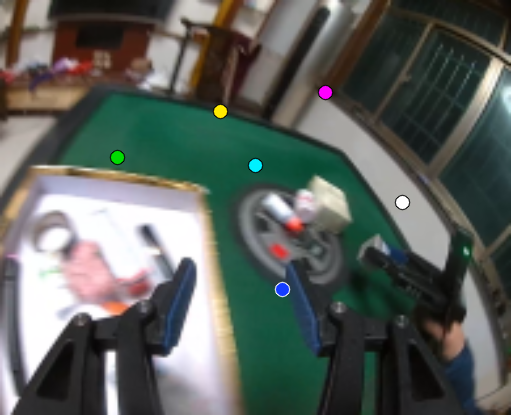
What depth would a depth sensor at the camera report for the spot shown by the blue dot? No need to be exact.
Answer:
27 cm
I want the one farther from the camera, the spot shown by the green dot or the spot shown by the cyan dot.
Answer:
the spot shown by the cyan dot
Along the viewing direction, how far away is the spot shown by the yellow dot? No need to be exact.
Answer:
57 cm
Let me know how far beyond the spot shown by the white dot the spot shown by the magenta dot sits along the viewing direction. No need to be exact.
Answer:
66 cm
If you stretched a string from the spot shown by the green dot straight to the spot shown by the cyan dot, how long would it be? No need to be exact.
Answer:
26 cm
